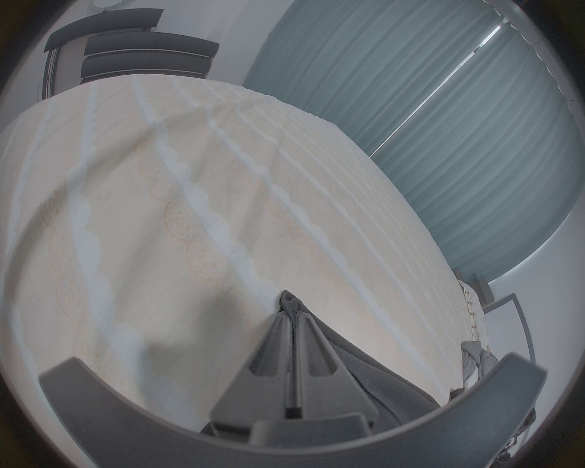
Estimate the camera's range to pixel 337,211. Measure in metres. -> 0.201 m
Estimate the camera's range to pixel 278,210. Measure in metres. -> 0.140 m
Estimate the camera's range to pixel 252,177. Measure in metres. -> 0.145 m
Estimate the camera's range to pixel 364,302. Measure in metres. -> 0.138 m
